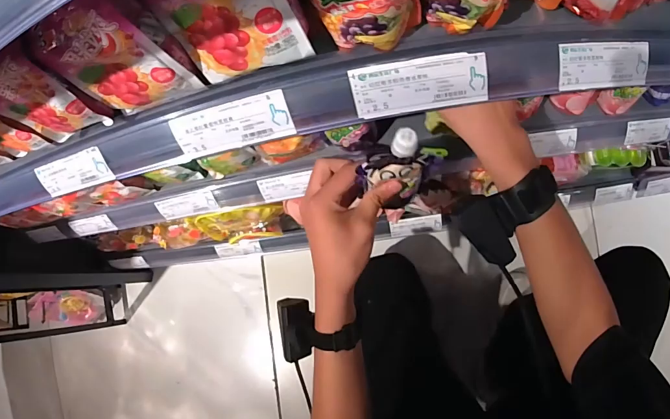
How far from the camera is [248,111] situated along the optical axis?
0.954 ft

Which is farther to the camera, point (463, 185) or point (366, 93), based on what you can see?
point (463, 185)

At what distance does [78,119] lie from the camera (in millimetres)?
267

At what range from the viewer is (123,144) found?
0.315m

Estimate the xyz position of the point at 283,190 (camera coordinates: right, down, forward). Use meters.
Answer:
(-0.069, -0.025, 0.529)

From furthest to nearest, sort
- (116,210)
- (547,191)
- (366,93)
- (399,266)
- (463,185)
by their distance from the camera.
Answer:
(399,266) → (463,185) → (116,210) → (547,191) → (366,93)

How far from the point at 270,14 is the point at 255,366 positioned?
0.862 m

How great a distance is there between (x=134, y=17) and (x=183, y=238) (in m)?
0.624

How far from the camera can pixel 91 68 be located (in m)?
0.224

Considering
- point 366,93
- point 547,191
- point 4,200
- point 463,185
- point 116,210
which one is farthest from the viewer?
point 463,185

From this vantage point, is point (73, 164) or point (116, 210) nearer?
point (73, 164)

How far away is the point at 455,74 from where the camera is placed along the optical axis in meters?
0.268

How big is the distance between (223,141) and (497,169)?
0.768ft

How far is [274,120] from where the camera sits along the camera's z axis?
0.969 ft

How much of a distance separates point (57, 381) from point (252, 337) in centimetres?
76.7

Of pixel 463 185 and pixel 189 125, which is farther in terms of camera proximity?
pixel 463 185

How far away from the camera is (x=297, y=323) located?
1.361 feet

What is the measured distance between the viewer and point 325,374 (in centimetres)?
39.9

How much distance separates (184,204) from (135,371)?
73.4cm

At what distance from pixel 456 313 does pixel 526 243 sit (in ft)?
1.666

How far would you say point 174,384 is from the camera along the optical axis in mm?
949

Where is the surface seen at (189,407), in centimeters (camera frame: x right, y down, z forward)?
(-37.9, 53.6, 92.7)

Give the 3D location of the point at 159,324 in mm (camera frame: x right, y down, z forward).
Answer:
(-473, 317, 982)
